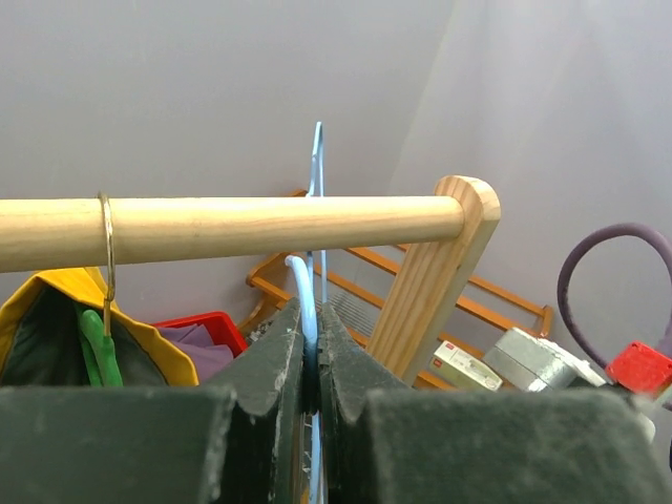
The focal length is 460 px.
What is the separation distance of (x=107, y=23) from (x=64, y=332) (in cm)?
39.8

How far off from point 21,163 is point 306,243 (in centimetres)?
50.9

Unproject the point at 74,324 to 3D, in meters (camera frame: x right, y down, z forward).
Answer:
(-0.187, 0.052, 0.313)

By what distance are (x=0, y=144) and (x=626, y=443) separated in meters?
0.659

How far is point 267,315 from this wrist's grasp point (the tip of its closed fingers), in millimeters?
862

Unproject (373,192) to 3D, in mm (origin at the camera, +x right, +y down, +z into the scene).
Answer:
(81, -130, 1004)

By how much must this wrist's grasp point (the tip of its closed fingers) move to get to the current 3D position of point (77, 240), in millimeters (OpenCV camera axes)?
(-89, -23, 18)

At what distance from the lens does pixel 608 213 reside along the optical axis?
0.684 metres

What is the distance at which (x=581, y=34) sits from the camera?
67.4cm

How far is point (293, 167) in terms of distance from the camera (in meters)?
0.829

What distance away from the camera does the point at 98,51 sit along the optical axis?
532 mm

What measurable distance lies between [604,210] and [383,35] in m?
0.454

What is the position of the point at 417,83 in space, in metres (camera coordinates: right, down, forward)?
(0.158, -0.328, 0.891)

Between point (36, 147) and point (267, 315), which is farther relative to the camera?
point (267, 315)

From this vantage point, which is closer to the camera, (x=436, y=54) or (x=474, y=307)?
(x=474, y=307)

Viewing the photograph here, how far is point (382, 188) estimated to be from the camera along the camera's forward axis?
1.012 metres

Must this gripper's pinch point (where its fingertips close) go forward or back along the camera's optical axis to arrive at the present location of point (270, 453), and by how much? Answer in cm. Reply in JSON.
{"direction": "back", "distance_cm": 10.0}

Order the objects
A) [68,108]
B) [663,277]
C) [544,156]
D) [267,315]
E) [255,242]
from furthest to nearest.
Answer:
[267,315], [544,156], [663,277], [68,108], [255,242]

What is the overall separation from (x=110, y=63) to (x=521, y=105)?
0.620 metres

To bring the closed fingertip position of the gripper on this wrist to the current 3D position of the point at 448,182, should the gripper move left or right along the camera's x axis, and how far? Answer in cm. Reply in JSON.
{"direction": "right", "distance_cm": 7.9}

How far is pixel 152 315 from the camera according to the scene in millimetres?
809

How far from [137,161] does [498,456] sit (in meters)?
0.693

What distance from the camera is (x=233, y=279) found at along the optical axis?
889mm

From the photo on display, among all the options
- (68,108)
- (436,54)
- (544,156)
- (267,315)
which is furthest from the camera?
(267,315)

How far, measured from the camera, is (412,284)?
325mm

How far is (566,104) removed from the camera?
2.312ft

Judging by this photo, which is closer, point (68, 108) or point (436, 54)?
point (68, 108)
